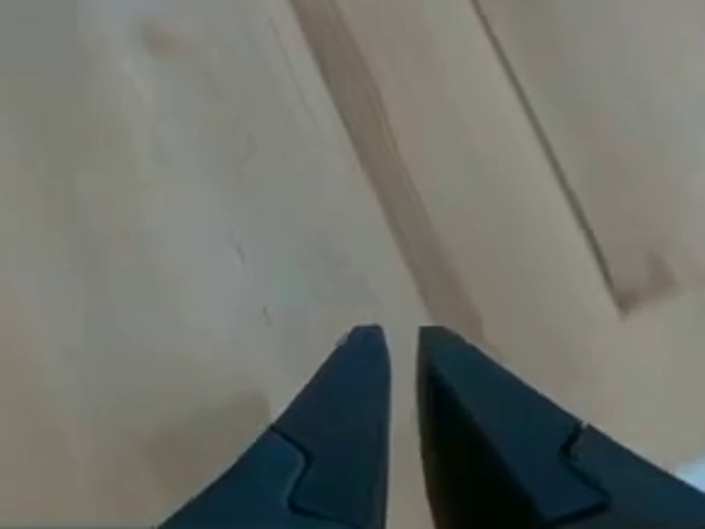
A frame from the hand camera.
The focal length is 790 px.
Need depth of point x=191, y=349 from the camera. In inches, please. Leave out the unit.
7.2
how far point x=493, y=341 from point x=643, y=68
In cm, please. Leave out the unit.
8.2
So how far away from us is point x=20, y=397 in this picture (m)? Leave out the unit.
0.179
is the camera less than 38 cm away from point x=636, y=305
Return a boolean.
True
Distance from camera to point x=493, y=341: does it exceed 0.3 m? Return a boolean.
False
